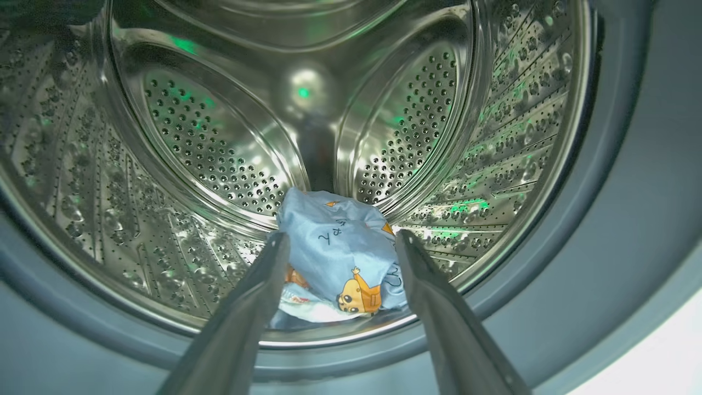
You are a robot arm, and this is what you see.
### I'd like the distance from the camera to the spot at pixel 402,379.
170 mm

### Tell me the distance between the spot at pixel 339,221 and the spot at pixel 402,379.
122 mm

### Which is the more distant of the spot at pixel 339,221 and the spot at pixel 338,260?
The spot at pixel 339,221

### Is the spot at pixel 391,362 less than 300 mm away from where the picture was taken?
Yes

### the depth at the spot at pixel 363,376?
183 mm

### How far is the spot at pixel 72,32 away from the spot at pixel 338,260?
279 mm

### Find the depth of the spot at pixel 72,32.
197 mm

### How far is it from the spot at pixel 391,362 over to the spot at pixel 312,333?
61 mm

